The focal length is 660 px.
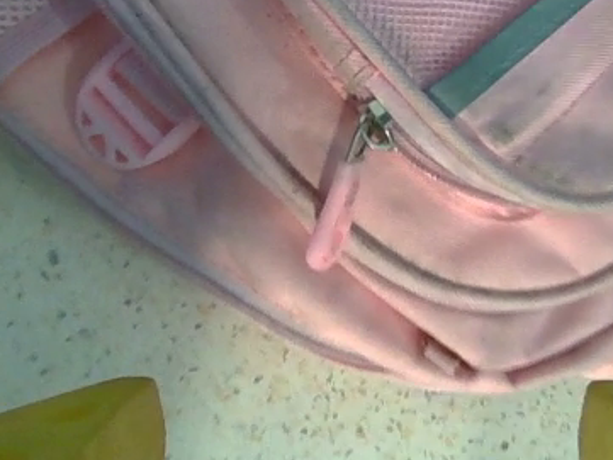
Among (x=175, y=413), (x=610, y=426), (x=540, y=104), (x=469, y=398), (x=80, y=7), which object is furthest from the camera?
(x=469, y=398)

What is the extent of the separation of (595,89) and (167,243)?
13.1cm

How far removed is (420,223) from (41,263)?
5.20 inches

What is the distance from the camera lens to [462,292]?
7.34 inches

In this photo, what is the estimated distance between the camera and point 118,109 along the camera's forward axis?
0.197 meters

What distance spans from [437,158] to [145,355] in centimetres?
13.2

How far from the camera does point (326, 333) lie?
0.663ft

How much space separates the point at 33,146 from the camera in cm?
20.3

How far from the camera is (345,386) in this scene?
0.864ft

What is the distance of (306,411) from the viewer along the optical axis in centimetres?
25.7

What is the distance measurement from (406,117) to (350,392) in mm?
137

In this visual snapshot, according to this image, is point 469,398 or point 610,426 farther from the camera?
point 469,398

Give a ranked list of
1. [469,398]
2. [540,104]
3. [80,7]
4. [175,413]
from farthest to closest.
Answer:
[469,398] → [175,413] → [80,7] → [540,104]

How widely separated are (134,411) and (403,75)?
0.104 meters

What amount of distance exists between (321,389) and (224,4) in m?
0.152

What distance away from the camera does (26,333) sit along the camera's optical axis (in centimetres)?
22.9

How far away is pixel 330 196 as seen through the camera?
0.174 metres

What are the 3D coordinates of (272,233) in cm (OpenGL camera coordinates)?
(-1.0, -0.1, -19.9)

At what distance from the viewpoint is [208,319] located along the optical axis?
24.9 cm

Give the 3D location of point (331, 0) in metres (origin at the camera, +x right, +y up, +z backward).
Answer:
(0.006, 0.056, -0.158)

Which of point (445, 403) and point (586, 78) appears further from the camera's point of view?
point (445, 403)

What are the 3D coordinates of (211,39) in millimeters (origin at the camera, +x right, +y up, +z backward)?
(-25, 50, -172)
